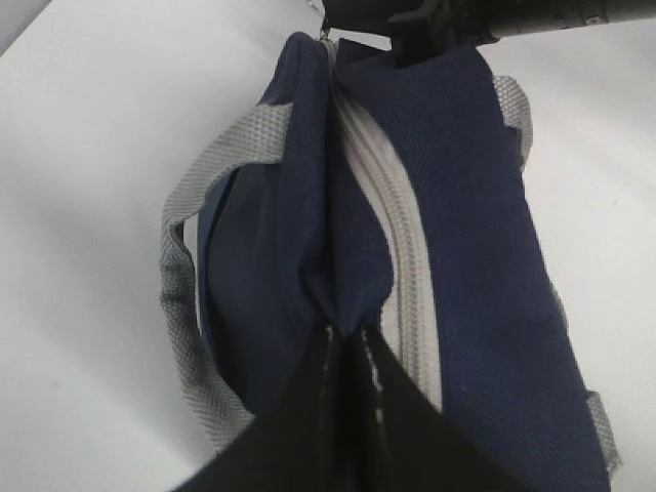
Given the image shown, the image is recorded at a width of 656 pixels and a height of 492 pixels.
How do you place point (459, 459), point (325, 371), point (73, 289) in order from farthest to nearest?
point (73, 289)
point (325, 371)
point (459, 459)

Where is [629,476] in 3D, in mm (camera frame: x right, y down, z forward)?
(221, 181, 372)

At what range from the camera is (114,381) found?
0.368 meters

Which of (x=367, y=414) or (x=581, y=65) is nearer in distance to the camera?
(x=367, y=414)

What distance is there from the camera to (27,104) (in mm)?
393

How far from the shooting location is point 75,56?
39.8 centimetres

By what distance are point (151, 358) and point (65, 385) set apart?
6.5 cm

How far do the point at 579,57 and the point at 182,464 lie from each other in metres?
0.449

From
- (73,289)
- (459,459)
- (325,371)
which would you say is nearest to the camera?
(459,459)

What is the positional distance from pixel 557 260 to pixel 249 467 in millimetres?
384

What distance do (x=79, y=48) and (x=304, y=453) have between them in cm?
41.8

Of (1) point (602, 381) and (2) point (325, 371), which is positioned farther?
(1) point (602, 381)

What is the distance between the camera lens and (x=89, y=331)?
37.1 centimetres

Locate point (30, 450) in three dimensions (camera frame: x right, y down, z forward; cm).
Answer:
(-21.3, 15.9, 36.4)

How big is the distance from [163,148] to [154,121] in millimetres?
23

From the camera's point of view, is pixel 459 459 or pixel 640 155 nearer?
pixel 459 459

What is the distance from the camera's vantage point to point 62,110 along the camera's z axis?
0.391 m

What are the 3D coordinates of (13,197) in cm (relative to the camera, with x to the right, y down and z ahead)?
(-23.3, -2.4, 37.7)

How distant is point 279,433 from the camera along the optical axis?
0.075 m

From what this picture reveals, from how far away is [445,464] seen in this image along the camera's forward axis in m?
0.067

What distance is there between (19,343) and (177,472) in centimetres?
14.8

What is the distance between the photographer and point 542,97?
0.424 m

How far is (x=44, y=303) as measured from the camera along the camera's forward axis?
372mm
